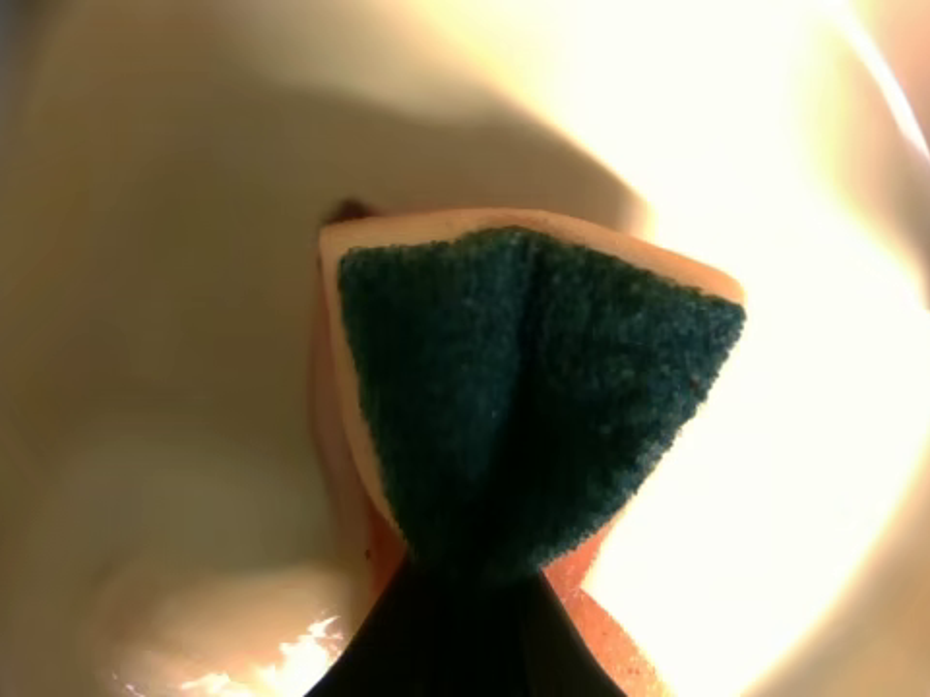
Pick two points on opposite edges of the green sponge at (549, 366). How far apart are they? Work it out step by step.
True size ≈ 4.2 cm
Edge pixels: (530, 230), (576, 545)
Size in pixels = sqrt((576 - 530)^2 + (545 - 230)^2) = 318 px
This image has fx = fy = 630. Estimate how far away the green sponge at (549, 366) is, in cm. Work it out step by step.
Depth = focal length * true size / size in pixels = 630 * 4.2 / 318 = 8.3 cm
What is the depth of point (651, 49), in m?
0.105
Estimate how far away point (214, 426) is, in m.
0.094
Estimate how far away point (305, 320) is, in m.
0.093
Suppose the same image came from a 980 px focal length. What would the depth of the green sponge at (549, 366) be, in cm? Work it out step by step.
Depth = focal length * true size / size in pixels = 980 * 4.2 / 318 = 12.9 cm
